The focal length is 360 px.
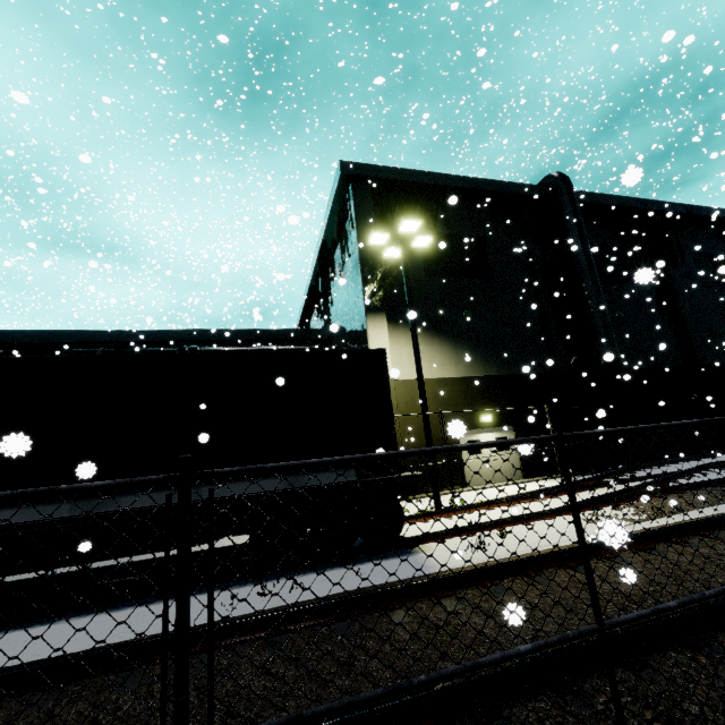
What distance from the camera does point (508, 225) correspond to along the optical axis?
2064cm

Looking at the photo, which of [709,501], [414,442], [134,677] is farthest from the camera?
[414,442]

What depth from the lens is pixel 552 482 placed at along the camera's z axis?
15758mm

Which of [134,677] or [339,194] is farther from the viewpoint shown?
[339,194]

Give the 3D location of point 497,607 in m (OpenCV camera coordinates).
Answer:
(1.65, 2.98, 4.41)

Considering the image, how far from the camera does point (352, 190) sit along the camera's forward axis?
17.8 metres

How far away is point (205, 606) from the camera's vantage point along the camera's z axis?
1.57 meters

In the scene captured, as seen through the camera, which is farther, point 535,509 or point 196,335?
point 196,335

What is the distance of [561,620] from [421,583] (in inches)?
64.9

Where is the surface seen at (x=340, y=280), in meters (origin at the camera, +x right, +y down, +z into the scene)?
(-0.39, -1.46, 6.43)

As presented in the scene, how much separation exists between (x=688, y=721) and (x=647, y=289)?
26053 millimetres

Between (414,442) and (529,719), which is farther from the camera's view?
(414,442)

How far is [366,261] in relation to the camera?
55.9 feet

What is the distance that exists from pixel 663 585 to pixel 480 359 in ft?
45.3

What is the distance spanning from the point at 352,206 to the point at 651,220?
1991 centimetres

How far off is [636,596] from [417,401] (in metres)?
12.2

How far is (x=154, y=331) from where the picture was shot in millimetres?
22750

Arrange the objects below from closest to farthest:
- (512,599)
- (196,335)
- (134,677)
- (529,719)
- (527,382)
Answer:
1. (529,719)
2. (134,677)
3. (512,599)
4. (527,382)
5. (196,335)

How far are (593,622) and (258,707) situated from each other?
3.43 m

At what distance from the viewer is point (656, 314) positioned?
22031 mm

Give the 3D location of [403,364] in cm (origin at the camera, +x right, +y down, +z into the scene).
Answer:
(191, 8, 1675)

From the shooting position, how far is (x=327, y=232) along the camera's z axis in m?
21.9

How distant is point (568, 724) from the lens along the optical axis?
2.55 metres
